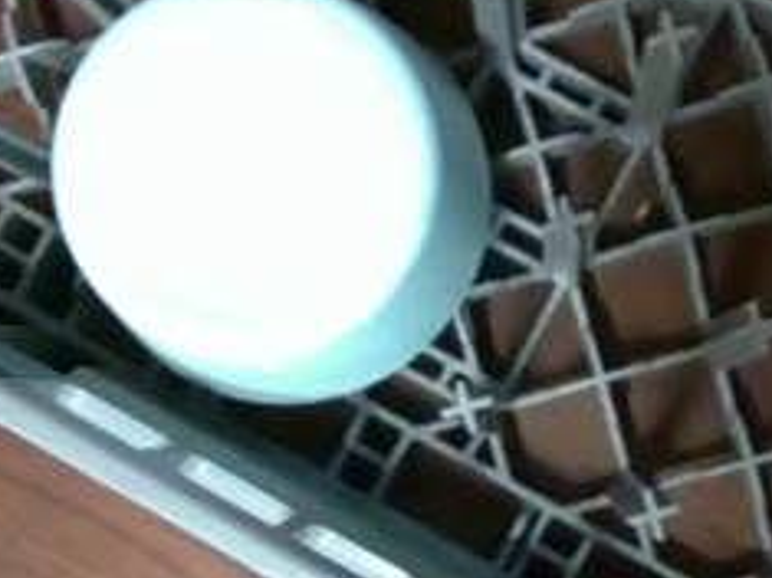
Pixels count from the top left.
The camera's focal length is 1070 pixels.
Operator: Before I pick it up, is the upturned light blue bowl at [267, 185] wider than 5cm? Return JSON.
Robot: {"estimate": true}
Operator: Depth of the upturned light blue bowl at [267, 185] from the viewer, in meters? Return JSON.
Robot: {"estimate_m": 0.26}
